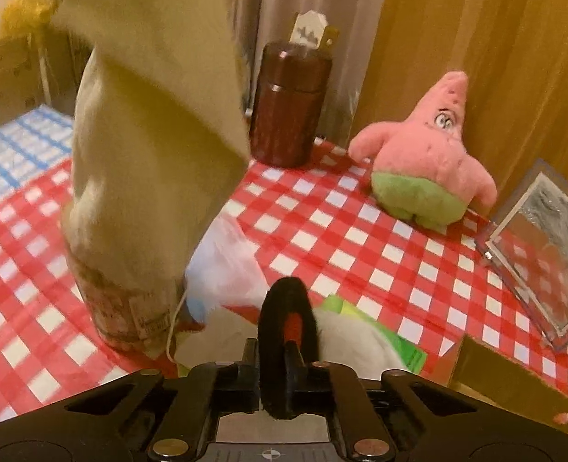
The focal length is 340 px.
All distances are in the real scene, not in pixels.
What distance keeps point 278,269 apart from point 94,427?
342 mm

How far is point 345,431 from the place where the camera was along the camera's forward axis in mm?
61

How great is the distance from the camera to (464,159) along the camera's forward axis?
444 millimetres

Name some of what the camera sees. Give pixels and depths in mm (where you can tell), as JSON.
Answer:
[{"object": "pink starfish plush", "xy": [427, 156], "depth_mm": 434}, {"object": "dark brown canister", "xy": [290, 105], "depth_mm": 503}, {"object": "plastic bag", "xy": [226, 266], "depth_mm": 384}, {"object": "white cloth", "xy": [345, 344]}, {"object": "jar", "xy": [125, 312], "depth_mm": 249}]

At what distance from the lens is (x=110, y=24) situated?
0.359 ft

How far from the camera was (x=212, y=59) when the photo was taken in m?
0.136

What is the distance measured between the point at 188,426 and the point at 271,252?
353 millimetres

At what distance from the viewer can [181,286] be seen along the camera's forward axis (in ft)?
0.975

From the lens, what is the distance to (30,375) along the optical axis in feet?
0.789

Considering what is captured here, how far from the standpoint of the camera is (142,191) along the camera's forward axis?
159 millimetres

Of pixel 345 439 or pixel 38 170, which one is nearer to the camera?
pixel 345 439

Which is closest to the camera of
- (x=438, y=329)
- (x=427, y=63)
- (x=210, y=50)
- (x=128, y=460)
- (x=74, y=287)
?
(x=128, y=460)

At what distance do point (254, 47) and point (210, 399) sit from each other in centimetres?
174.8

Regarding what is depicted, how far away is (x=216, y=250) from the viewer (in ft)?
1.303

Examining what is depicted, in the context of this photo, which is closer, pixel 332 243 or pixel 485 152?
pixel 332 243

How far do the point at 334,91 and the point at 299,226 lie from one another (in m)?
1.221

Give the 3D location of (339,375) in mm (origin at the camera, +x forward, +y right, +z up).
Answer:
(92, 16, -41)

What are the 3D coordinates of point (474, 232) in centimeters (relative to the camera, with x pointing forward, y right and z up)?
(51.9, 32.2, 0.4)
